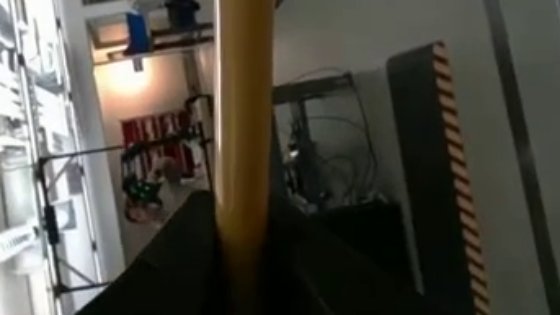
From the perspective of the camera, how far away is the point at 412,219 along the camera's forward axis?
262.9 centimetres

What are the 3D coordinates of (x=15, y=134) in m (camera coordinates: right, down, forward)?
(-2.063, -0.173, 3.859)

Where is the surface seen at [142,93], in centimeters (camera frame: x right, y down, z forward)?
(-106.9, -49.6, 399.9)

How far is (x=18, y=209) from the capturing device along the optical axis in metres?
3.811

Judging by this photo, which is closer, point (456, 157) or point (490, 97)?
point (490, 97)

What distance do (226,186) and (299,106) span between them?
3295 mm

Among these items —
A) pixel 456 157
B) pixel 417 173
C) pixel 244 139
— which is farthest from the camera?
pixel 417 173

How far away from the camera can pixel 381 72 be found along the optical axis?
2.617m

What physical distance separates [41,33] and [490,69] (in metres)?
3.364

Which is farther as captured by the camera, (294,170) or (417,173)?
(294,170)

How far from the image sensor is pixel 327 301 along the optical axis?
0.066 meters

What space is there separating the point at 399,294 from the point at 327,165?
3.435 metres

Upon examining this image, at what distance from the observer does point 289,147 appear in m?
3.432

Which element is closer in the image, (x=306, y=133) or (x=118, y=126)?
(x=306, y=133)

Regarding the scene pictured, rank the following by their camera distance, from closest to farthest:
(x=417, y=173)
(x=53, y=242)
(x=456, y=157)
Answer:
1. (x=456, y=157)
2. (x=417, y=173)
3. (x=53, y=242)

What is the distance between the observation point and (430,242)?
2.499 m

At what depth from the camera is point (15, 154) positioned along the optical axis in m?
3.851

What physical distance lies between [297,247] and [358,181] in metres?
3.084

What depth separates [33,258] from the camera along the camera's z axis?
12.534ft

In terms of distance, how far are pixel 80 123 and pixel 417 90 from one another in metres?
2.709

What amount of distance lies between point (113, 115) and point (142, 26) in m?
0.722

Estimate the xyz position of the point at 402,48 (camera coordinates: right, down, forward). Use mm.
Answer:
(517, -476, 2376)

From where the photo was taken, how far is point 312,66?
3572mm
